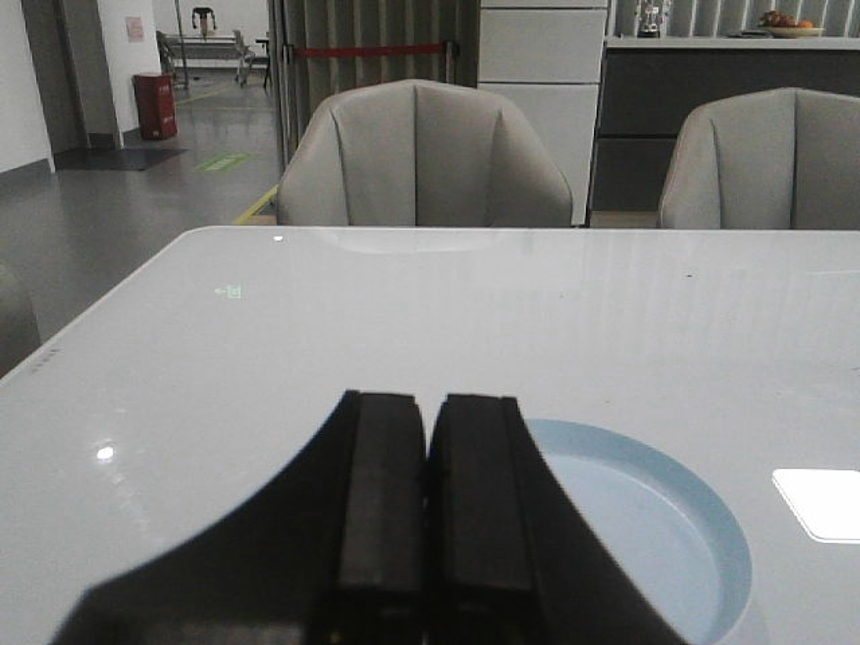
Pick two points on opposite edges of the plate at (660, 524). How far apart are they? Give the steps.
Physical size ≈ 13.6 cm
Opposite edges: (589, 426), (739, 620)
Size in pixels = √((739 - 589)² + (620 - 426)²) = 245 px
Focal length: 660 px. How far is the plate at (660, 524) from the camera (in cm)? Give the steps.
Distance from the camera = focal length · physical size / size in pixels = 660 · 13.6 / 245 = 36.6 cm
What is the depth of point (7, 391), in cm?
50.5
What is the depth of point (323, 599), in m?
0.07
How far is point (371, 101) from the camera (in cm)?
113.3
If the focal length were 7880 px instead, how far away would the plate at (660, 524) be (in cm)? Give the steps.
Distance from the camera = focal length · physical size / size in pixels = 7880 · 13.6 / 245 = 437.4 cm
